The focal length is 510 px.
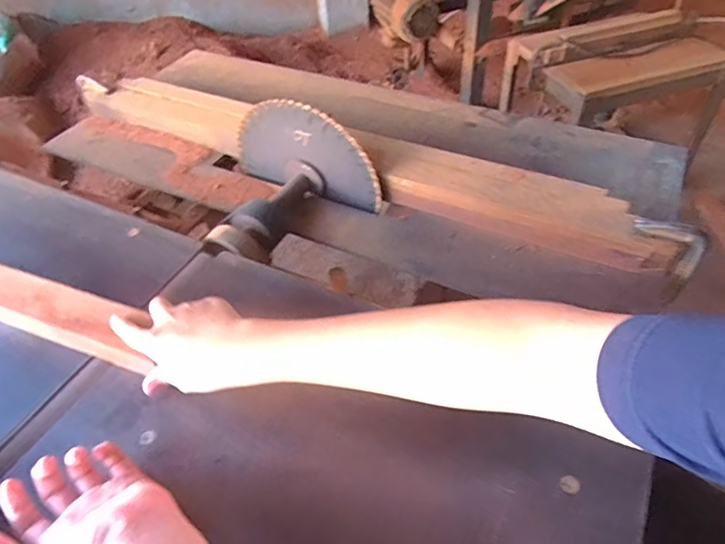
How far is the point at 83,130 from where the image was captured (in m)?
0.955

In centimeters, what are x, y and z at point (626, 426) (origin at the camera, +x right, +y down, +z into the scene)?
(14.9, 8.7, 28.8)

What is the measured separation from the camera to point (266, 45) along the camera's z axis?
8.254 ft

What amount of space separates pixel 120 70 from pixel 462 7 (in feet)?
4.938

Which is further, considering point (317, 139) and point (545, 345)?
point (317, 139)

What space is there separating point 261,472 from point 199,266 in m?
0.278

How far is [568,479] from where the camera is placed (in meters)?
0.415

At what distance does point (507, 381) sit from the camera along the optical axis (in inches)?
14.11

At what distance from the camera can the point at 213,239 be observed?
0.642 meters

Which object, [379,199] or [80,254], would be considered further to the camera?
[379,199]

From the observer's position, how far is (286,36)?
249.5 cm

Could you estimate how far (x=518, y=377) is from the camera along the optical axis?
354 millimetres

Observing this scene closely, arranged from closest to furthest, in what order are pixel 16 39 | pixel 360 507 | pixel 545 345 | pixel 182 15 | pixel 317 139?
1. pixel 545 345
2. pixel 360 507
3. pixel 317 139
4. pixel 16 39
5. pixel 182 15

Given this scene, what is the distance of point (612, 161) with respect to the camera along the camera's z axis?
2.525 feet

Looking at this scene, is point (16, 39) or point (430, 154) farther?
point (16, 39)

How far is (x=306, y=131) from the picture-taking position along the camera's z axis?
71.0cm

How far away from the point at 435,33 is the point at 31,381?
6.391ft

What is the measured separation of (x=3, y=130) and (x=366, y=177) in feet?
5.894

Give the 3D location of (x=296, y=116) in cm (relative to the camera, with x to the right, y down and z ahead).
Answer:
(-9.0, -21.3, 69.9)

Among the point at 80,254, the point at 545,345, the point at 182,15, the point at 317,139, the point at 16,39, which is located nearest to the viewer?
the point at 545,345

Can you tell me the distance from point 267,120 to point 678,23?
1.424 metres

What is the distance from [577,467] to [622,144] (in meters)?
0.567

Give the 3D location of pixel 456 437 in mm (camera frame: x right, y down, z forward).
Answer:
(81, 142, 442)
